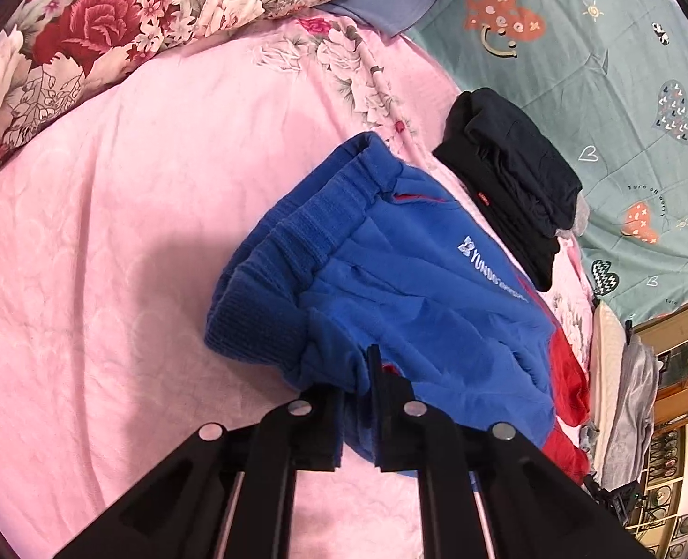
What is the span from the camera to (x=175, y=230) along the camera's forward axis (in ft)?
0.444

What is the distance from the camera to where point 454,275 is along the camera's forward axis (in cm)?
19.2

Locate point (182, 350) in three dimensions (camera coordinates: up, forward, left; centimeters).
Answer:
(-3.4, 12.0, 7.8)

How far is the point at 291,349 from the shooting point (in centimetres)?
11.1

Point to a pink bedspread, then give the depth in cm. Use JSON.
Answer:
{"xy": [120, 263], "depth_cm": 11.3}

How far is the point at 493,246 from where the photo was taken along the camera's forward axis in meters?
0.276

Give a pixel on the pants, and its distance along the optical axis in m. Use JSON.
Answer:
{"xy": [400, 282], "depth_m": 0.170}

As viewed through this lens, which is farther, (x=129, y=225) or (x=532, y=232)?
(x=532, y=232)

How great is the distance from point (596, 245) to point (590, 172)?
22.7 centimetres

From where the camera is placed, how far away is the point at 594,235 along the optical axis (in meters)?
0.511

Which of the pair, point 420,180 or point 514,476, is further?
point 420,180

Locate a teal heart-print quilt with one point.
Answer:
[611, 99]

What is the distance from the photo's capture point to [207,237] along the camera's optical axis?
0.145 m

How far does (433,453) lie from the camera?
5.6 cm

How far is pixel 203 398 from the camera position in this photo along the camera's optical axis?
117mm

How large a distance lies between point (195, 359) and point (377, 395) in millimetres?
91

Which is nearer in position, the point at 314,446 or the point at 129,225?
the point at 314,446

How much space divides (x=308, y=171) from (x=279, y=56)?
0.489ft

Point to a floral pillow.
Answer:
(73, 43)

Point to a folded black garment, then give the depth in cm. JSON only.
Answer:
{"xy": [508, 179], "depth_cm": 31.2}

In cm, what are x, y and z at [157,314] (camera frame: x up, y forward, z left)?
(-1.7, 11.8, 9.0)

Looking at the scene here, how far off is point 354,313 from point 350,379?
0.192 ft
